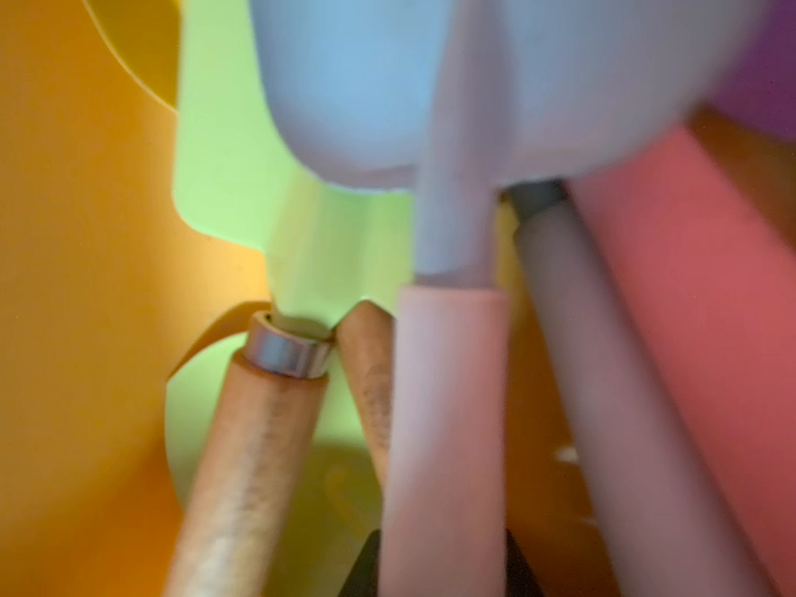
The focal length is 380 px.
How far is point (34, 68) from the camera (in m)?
0.09
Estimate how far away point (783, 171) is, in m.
0.07
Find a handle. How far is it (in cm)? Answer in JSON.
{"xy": [268, 406], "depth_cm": 8.5}
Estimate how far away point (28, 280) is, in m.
0.09
